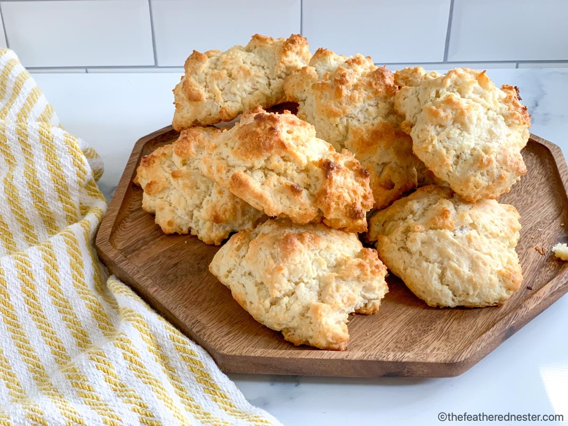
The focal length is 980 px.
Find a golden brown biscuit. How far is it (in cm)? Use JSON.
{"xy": [301, 280], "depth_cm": 45.5}
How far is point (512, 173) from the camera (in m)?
0.478
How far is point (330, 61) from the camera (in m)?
0.533
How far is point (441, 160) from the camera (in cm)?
47.2
